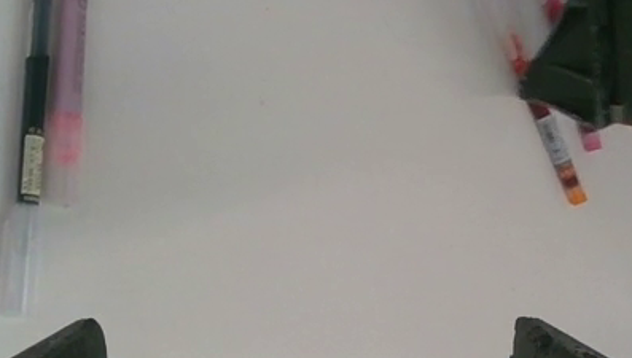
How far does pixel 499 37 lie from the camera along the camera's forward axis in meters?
0.425

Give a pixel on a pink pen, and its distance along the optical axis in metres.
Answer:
(70,45), 0.306 metres

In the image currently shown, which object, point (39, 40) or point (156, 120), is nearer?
point (39, 40)

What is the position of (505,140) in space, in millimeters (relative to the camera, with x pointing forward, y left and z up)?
(412, -113, 22)

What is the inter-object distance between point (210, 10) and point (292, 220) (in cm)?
11.0

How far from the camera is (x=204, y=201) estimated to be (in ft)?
1.069

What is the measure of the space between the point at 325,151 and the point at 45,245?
145 millimetres

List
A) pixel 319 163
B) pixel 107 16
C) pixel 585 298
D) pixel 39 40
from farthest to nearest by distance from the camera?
pixel 585 298, pixel 319 163, pixel 107 16, pixel 39 40

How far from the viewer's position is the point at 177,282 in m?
0.313

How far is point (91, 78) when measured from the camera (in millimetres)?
315

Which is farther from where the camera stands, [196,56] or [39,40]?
[196,56]

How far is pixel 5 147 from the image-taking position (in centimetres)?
29.3

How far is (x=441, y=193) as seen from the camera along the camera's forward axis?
385 mm

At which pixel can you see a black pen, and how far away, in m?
[32,108], 0.295 m

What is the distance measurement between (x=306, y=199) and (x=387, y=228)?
49 millimetres

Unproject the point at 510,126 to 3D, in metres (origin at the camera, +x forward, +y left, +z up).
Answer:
(0.415, -0.116, 0.031)

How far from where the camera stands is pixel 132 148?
316mm

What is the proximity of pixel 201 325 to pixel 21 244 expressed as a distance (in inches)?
3.39

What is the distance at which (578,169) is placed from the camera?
434 millimetres
